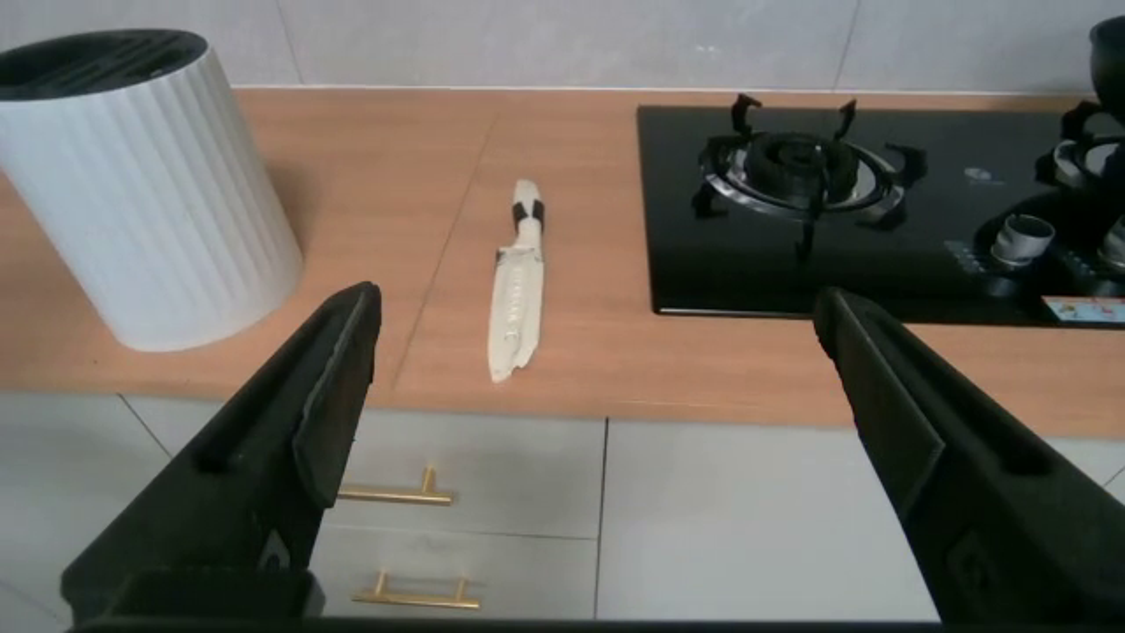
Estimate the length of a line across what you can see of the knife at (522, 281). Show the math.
Actual span ≈ 4.0 cm
Endpoints: (494, 280), (542, 283)
Apparent span = √((542 - 494)² + (283 - 280)²) = 48 px
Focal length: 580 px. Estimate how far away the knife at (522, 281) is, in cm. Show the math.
Distance from the camera = focal length × actual span / apparent span = 580 × 4.0 / 48 = 48.3 cm
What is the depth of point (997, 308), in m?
0.48
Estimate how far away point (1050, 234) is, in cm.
50.9
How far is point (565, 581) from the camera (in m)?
0.72
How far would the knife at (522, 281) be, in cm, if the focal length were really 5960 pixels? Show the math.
Distance from the camera = focal length × actual span / apparent span = 5960 × 4.0 / 48 = 496.7 cm
